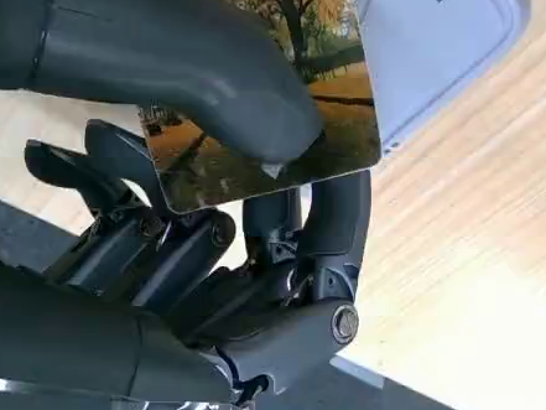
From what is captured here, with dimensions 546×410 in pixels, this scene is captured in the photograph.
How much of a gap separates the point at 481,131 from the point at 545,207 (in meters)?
0.055

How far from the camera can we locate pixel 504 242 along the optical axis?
0.224m

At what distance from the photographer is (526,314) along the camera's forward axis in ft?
0.863

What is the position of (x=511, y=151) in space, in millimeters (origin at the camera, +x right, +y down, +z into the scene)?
(87, -19, 190)

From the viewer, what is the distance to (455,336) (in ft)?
0.888

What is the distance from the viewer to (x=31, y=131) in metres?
0.178

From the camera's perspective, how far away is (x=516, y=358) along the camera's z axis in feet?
0.963

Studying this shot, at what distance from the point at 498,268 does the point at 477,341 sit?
0.197 ft

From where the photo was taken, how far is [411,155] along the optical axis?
18.6cm

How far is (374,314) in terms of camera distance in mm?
250

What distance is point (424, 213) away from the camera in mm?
207

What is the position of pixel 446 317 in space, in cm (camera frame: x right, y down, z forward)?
(8.5, 5.5, 25.8)

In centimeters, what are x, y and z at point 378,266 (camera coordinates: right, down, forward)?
(4.5, 2.6, 22.6)

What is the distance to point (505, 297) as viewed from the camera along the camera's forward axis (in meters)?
0.252
